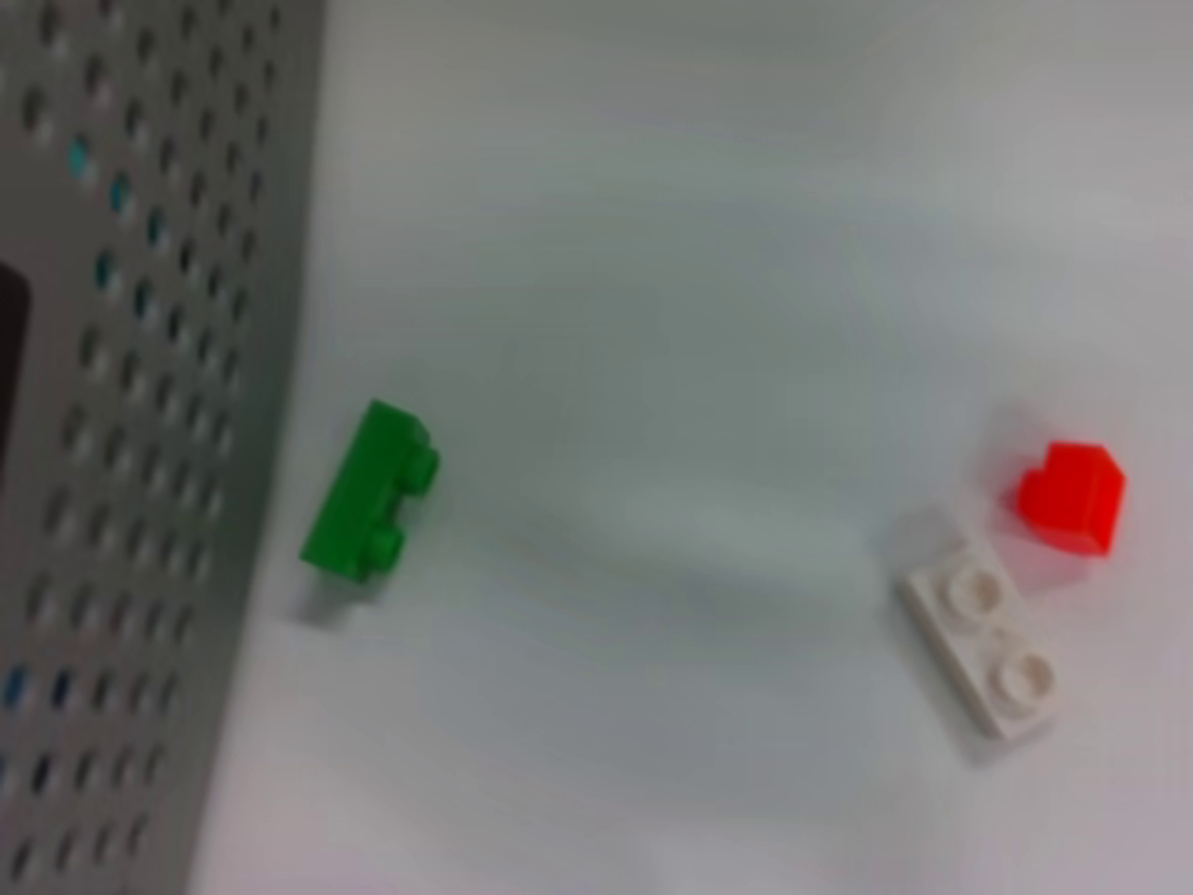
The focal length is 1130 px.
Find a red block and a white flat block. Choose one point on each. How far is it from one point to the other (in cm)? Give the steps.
Red block: at (1070, 498), depth ≈ 19.7 cm
White flat block: at (985, 640), depth ≈ 19.7 cm
Offset in the image plane ≈ 2.8 cm
Depth offset = 19.7 − 19.7 = 0.0 cm
Distance = √(offset in the image plane² + depth offset²) = √(2.8² + 0.0²) = 2.8 cm
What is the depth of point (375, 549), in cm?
20.6
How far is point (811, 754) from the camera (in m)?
0.204
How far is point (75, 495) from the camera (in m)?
0.140
